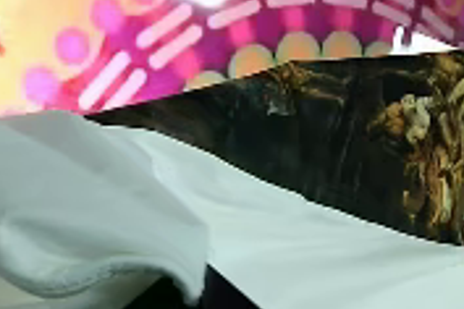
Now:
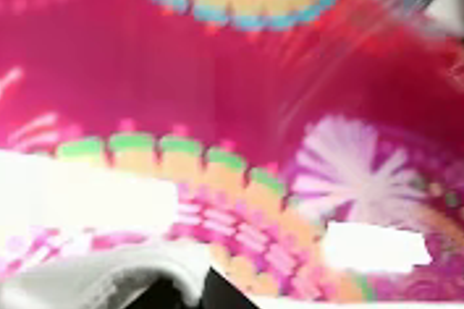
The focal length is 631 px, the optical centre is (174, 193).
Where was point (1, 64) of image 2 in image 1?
out of view
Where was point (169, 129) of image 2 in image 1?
out of view
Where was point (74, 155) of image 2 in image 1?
out of view
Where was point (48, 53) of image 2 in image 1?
out of view
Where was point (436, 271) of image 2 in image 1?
out of view
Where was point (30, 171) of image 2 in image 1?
out of view
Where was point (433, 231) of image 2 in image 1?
out of view
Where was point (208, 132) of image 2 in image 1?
out of view
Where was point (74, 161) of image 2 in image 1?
out of view
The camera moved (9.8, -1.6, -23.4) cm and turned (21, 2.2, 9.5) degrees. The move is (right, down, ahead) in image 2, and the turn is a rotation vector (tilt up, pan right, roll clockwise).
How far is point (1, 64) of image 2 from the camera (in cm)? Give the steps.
Same point in image 1: out of view, so can't triangulate
Depth by eye: about 59.6 cm
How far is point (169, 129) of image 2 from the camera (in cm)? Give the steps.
Same point in image 1: out of view, so can't triangulate
Depth by eye: about 66.8 cm
